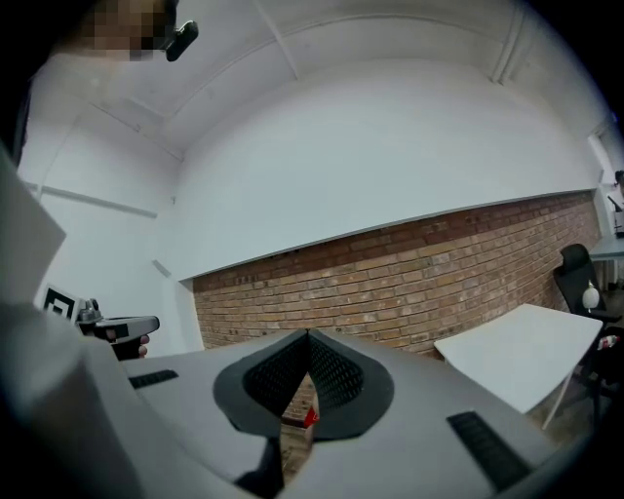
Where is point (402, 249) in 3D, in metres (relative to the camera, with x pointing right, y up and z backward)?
(0.503, 0.027, -0.737)

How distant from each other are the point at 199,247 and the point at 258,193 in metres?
0.69

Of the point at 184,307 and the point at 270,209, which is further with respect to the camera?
the point at 184,307

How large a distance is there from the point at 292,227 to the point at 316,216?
144mm

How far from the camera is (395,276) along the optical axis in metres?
0.74

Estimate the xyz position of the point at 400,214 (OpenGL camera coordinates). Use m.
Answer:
(0.422, 0.184, -0.622)

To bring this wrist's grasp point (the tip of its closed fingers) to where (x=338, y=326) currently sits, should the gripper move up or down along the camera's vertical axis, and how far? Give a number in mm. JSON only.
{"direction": "down", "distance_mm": 374}

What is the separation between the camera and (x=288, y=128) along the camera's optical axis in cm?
87.0

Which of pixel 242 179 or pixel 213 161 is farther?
pixel 213 161

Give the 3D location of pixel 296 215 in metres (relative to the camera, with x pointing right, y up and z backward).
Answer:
(-0.074, 0.206, -0.783)

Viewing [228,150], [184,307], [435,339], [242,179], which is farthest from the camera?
[184,307]

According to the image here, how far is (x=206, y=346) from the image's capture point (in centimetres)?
116.4

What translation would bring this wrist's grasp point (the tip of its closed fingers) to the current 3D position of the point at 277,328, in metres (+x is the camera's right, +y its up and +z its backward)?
(-0.217, -0.455, -0.821)

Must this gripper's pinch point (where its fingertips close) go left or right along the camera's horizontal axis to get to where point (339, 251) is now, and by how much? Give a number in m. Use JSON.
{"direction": "right", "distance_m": 0.176}

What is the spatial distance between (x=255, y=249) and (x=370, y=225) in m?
0.64

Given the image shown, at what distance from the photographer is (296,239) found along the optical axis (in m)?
0.77

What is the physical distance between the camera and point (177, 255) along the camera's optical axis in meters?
1.17

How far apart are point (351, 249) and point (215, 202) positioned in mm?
1074

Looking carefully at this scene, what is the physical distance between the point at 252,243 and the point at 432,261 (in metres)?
1.05

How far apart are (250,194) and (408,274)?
1.08 m

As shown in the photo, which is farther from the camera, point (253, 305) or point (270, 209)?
point (253, 305)

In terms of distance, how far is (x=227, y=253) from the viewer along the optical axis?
0.93 meters

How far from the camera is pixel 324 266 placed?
86.7 cm

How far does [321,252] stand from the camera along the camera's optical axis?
0.88 m

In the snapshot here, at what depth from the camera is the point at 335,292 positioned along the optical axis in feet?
2.73

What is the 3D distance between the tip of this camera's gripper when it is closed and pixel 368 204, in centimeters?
70.0

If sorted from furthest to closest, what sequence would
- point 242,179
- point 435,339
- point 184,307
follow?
point 184,307, point 242,179, point 435,339
